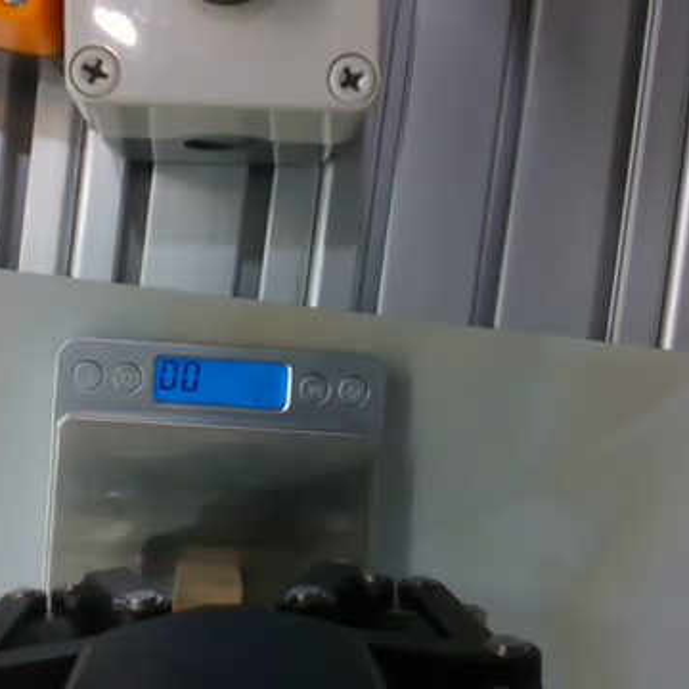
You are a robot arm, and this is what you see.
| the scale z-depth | 11 inches |
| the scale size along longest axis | 4 inches |
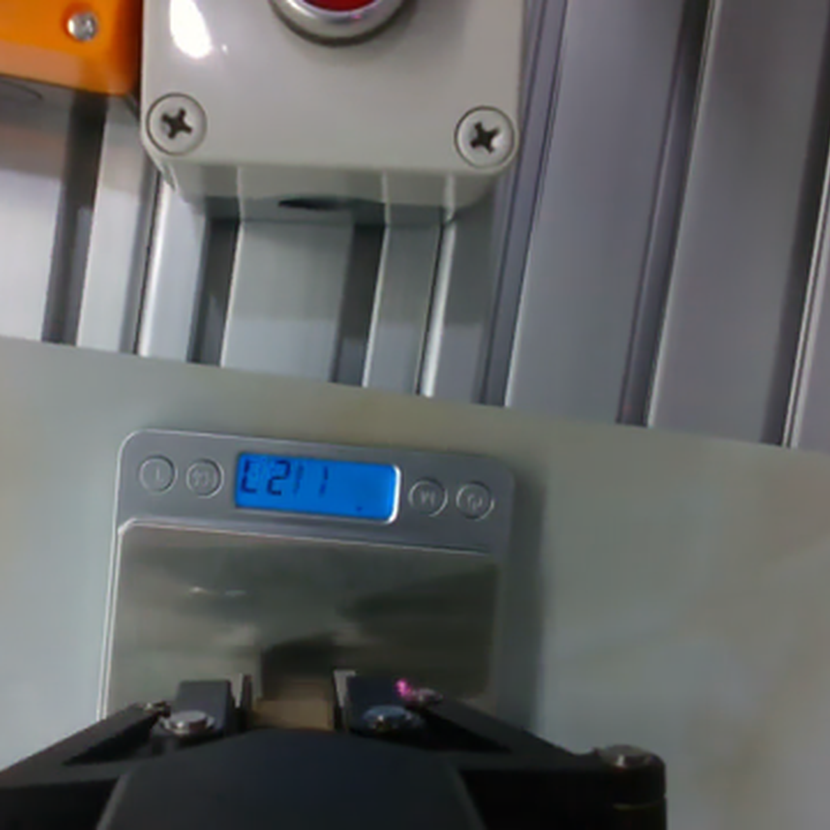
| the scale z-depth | 11 inches |
